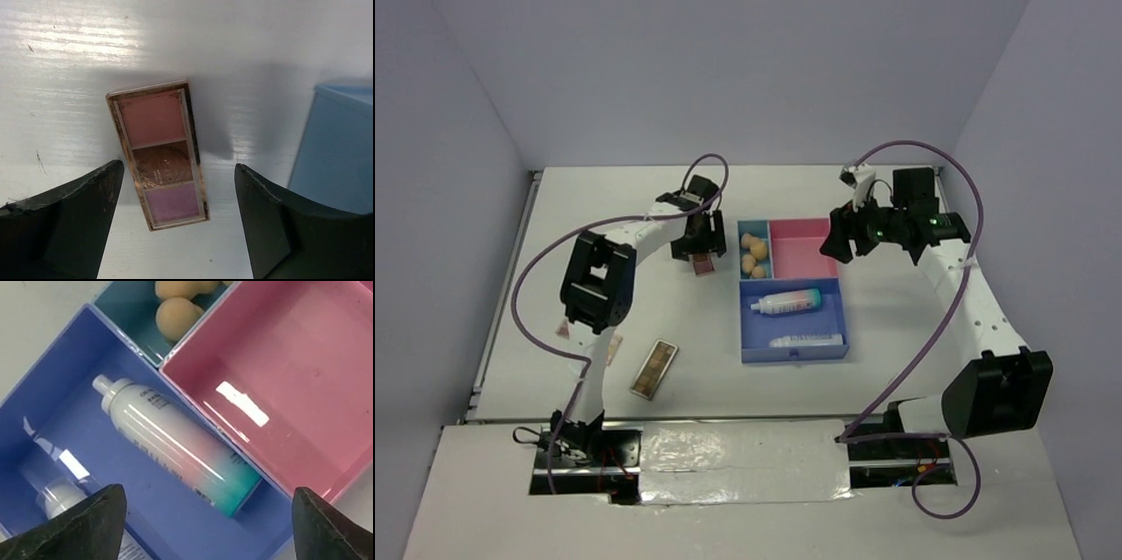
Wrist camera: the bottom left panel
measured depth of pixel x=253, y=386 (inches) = 14.2
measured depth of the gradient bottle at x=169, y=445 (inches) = 13.0
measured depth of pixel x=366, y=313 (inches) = 13.5
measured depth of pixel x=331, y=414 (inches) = 13.4
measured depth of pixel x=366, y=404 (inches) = 13.2
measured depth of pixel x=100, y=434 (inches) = 15.5
